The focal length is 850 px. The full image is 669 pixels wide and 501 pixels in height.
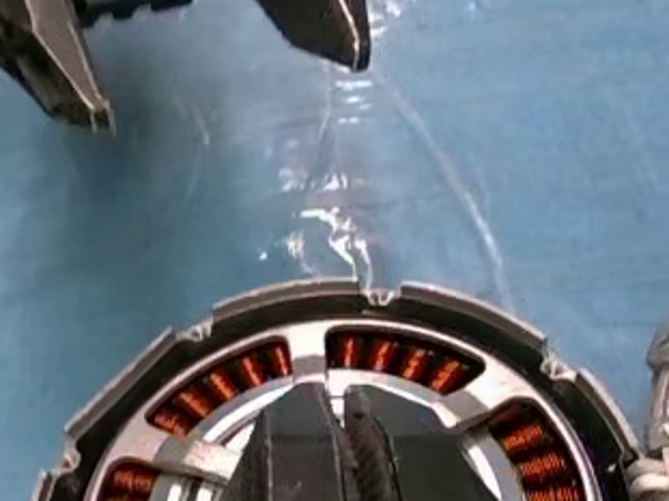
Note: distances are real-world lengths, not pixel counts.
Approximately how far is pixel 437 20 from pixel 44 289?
0.165m

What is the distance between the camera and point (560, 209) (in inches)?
9.20

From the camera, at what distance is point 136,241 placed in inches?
9.47

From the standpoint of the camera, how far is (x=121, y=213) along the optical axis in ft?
0.821

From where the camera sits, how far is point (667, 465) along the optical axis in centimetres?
13.0

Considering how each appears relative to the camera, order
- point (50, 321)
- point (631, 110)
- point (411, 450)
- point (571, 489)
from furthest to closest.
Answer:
point (631, 110), point (50, 321), point (571, 489), point (411, 450)

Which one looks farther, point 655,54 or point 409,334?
point 655,54

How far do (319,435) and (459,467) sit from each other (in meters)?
0.013

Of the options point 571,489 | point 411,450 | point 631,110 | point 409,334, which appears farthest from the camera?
point 631,110

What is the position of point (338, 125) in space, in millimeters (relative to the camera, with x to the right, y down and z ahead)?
(1, -38, 270)

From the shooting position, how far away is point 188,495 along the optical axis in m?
0.142

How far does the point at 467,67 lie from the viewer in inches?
11.28

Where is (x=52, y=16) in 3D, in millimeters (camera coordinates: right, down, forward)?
(-56, -47, 170)

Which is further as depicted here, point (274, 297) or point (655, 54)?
point (655, 54)

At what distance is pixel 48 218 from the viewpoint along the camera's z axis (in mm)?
252

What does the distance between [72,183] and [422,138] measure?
0.109 metres

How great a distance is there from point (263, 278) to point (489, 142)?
0.081 meters

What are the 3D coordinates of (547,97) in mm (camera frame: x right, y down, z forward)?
(64, -45, 271)

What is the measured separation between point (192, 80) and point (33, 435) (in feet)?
0.484

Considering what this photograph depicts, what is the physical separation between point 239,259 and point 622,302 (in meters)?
0.097

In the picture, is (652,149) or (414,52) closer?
(652,149)

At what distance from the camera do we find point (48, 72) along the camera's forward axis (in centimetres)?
16.9

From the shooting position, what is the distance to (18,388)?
0.673ft
